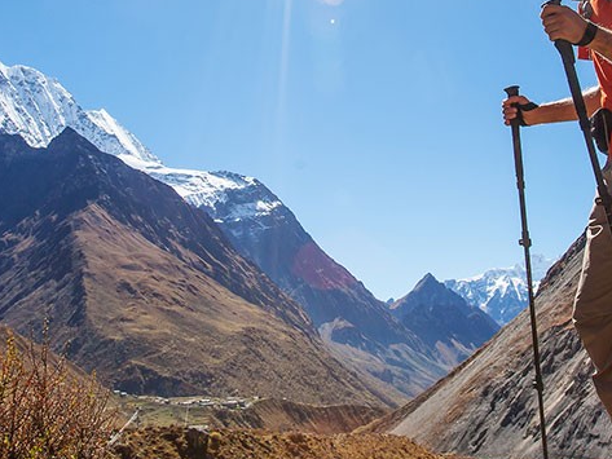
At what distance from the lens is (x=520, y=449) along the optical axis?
37423mm

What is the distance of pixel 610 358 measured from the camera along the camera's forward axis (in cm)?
376

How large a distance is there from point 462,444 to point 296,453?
27.3 m

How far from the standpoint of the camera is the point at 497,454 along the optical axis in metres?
39.3

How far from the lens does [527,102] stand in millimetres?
4423

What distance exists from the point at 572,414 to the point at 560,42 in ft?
109

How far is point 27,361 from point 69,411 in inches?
18.9

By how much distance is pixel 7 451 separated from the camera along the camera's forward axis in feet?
14.9

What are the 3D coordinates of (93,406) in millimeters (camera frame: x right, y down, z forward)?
(-1583, 1303, 5742)

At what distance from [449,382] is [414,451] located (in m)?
37.8

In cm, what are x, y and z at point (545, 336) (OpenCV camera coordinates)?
(1379, 599, 4218)

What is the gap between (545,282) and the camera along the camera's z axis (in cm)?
5533

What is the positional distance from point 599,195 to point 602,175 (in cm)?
24

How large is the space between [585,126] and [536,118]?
0.75m

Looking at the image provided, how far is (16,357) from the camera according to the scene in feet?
16.2

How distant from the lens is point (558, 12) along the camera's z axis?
10.8 feet

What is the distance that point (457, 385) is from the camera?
5623 cm

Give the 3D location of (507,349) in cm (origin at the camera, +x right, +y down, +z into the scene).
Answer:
(1425, 822, 5182)
